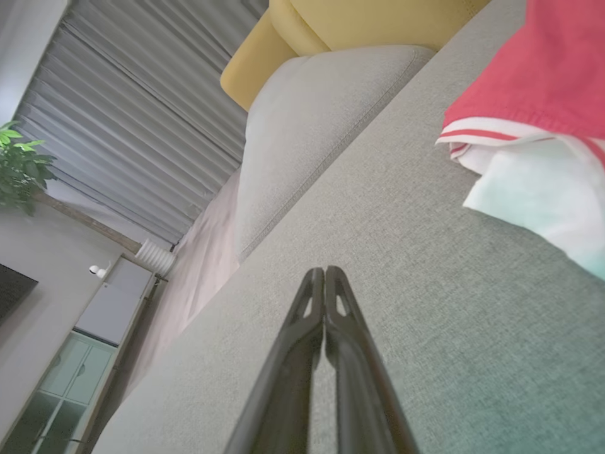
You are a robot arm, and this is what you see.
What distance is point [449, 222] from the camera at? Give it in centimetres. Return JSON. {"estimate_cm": 18.2}
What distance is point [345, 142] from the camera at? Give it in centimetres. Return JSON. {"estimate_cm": 56.5}
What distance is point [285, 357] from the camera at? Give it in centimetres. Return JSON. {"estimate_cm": 6.9}
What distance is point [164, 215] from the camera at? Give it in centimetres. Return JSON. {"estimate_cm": 384.3}
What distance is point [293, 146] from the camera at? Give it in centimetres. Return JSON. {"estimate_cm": 66.6}
